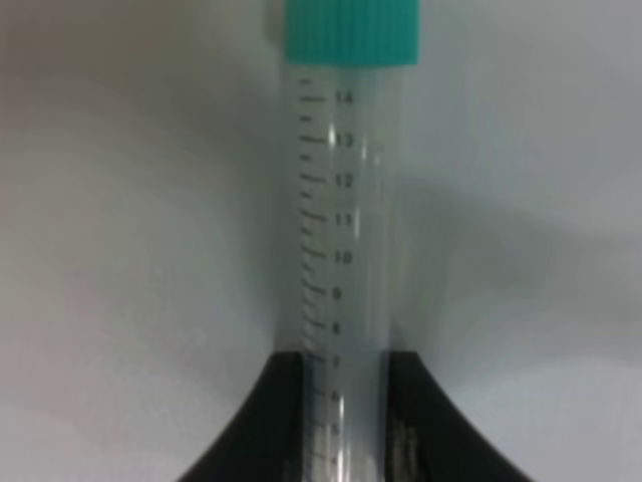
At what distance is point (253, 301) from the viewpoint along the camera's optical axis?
11.0cm

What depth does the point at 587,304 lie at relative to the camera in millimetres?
110

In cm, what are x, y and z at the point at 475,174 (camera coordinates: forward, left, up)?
(10.5, -2.6, 1.2)

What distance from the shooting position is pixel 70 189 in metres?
0.105

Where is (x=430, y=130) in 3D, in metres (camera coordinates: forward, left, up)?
(0.103, -0.018, 0.019)

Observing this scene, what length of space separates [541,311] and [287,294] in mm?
46

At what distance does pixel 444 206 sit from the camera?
0.106m

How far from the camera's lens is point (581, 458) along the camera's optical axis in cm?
11.7

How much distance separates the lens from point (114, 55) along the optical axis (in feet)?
0.329

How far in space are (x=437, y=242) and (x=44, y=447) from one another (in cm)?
8.2

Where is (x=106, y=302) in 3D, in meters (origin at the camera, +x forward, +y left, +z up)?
(0.110, 0.039, -0.011)

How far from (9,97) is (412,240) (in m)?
0.072

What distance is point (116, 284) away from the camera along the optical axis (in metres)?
0.109

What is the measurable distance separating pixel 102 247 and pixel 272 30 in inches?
1.85

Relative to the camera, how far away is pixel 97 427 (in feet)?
0.377

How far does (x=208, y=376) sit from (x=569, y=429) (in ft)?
0.223

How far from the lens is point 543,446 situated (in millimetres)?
116

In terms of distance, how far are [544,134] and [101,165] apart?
0.245 feet
